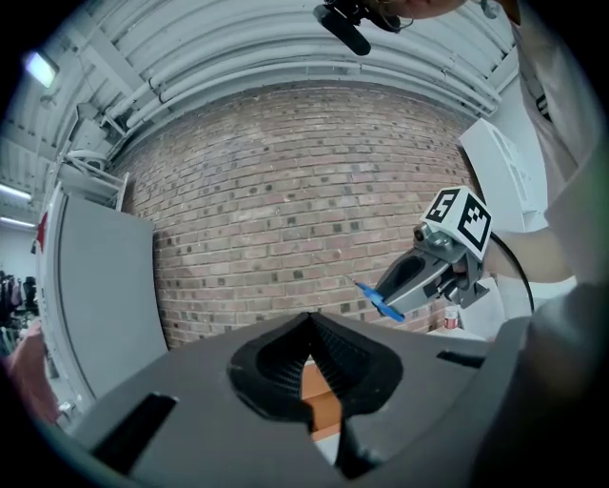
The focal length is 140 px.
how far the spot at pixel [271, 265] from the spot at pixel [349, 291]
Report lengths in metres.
About 0.359 metres.

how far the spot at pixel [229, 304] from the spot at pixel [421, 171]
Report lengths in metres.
About 1.250 metres.

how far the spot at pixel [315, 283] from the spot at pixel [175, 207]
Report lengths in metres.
About 0.891 metres.

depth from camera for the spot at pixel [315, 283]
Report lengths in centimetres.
About 60.3 centimetres.

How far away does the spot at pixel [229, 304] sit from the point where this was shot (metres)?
About 0.598 metres.

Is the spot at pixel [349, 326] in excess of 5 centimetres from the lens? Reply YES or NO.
YES.

